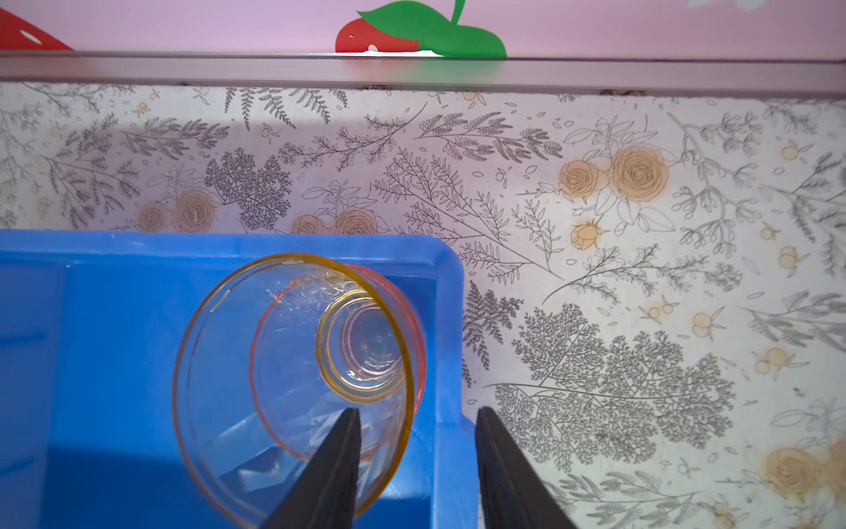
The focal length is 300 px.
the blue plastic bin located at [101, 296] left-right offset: 273 mm left
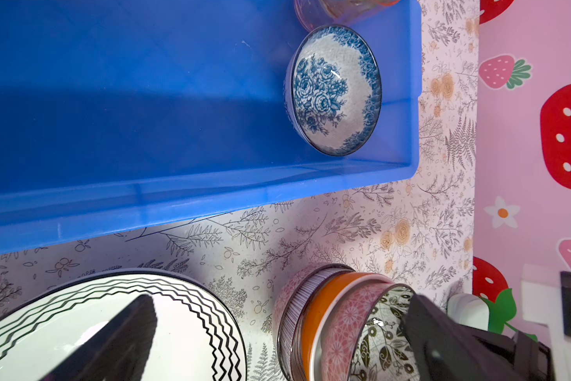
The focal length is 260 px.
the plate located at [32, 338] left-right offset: 166 mm left
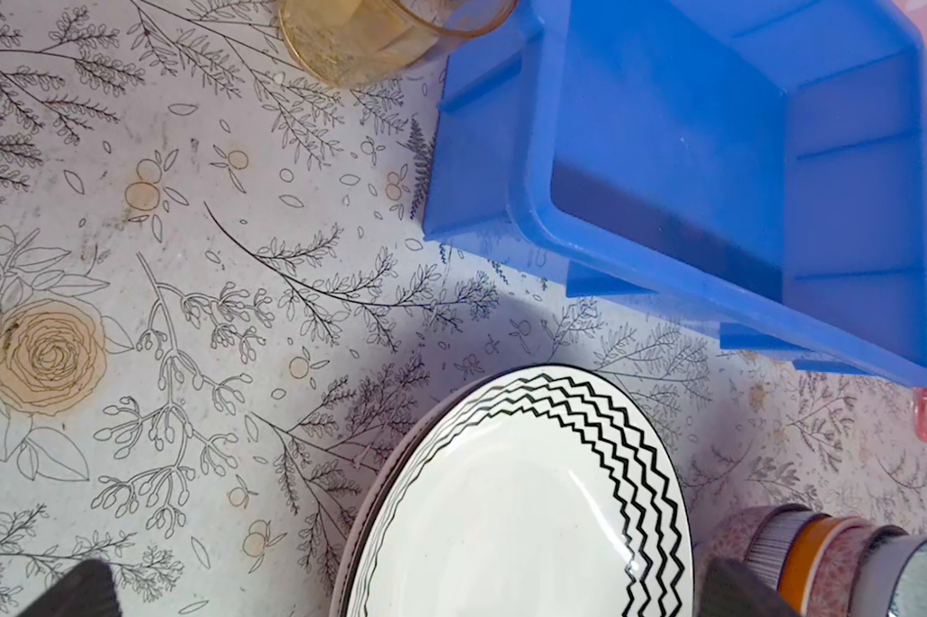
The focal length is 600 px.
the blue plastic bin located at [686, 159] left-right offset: 199 mm right
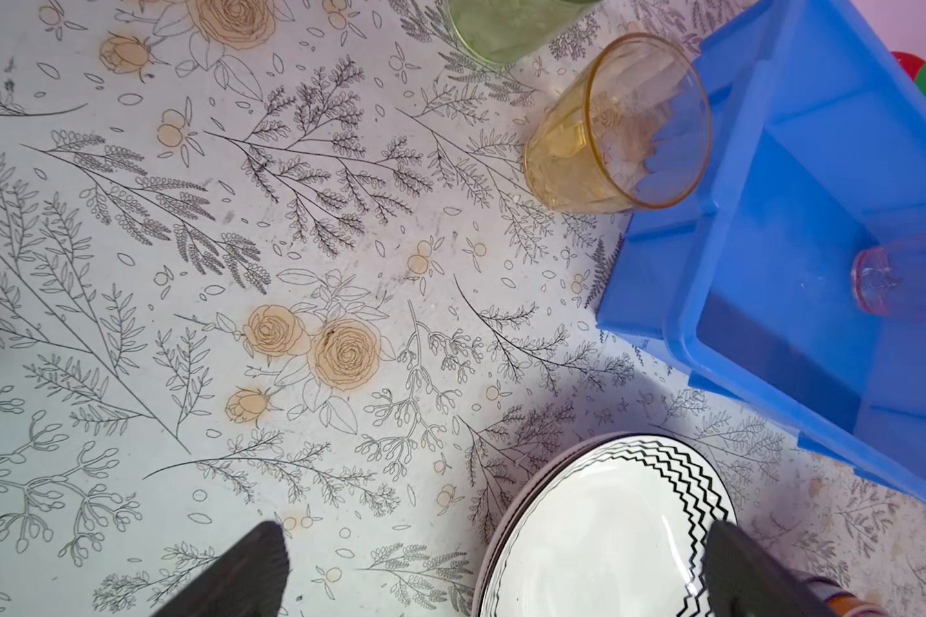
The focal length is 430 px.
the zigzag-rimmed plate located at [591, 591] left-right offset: 68 mm right
